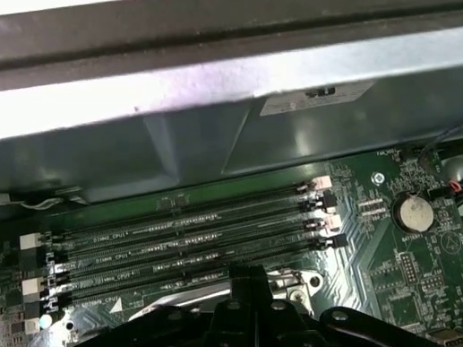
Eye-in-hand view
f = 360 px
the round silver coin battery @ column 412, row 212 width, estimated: 2.1 cm
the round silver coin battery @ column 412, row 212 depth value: 19.9 cm
